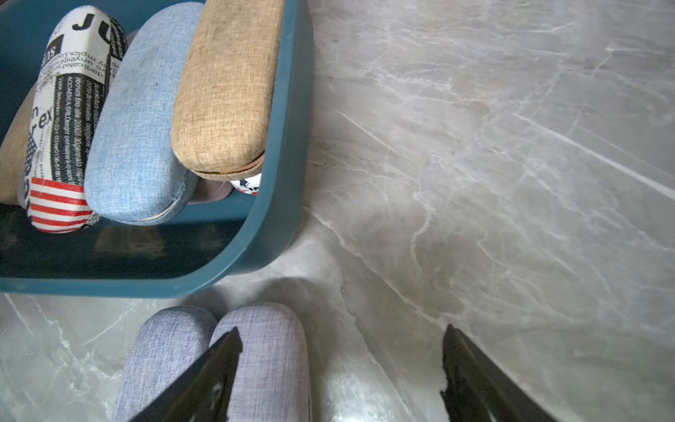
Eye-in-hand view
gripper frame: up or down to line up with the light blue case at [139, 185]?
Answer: Up
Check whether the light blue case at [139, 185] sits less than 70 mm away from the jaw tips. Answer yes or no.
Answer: No
